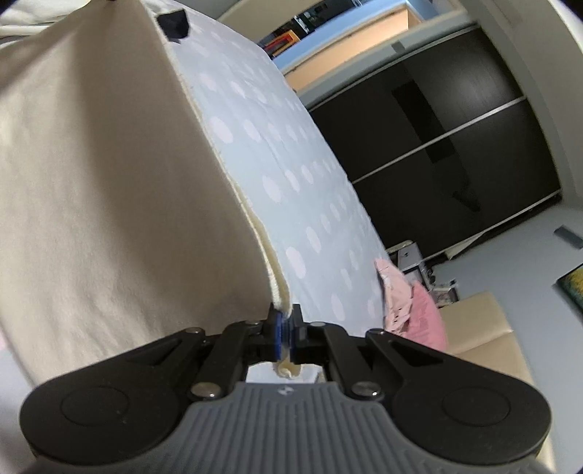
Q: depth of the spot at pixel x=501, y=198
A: 1932mm
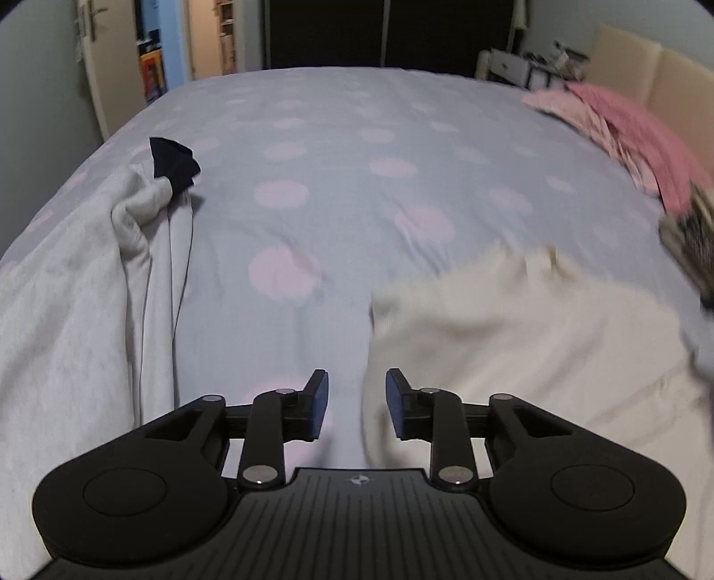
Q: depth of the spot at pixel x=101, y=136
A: 1326mm
